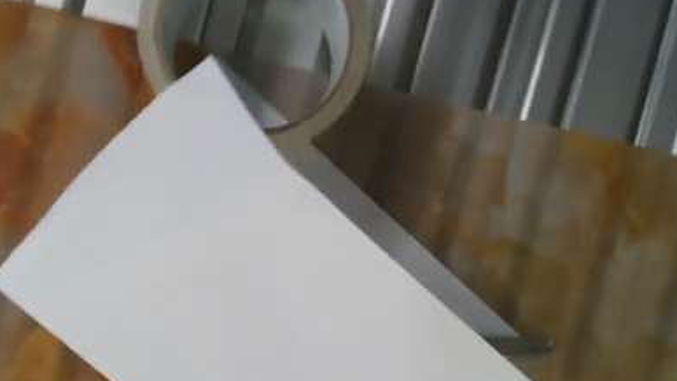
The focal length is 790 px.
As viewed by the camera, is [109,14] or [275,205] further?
[109,14]

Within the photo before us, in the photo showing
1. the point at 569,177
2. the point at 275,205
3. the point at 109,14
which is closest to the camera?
the point at 275,205

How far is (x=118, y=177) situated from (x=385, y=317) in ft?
0.397

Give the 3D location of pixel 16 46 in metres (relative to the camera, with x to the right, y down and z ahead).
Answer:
(-0.148, -0.066, 0.365)

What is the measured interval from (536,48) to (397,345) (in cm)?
17.2

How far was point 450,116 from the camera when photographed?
0.389 m

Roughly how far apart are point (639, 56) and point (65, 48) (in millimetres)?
278

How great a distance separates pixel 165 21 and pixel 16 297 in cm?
14.4

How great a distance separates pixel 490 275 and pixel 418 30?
12.4cm

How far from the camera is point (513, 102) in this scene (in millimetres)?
394

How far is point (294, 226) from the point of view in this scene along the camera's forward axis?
301mm

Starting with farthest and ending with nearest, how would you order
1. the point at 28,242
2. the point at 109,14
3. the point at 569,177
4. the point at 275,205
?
the point at 569,177 > the point at 109,14 > the point at 28,242 > the point at 275,205

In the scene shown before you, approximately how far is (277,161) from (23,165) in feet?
0.469

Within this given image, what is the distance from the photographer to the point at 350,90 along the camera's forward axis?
322 mm

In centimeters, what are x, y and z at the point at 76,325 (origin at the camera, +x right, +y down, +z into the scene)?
(-12.0, 6.2, 35.5)

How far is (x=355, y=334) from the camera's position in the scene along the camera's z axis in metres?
0.314

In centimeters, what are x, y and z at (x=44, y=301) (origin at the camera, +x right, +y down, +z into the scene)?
(-13.4, 5.0, 35.3)

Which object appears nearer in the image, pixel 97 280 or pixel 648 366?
pixel 97 280

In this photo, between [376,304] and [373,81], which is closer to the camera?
[376,304]

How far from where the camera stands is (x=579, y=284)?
0.395 metres

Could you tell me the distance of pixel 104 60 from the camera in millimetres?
369

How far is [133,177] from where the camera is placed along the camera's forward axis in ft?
1.030

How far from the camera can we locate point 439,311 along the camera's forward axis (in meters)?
0.301
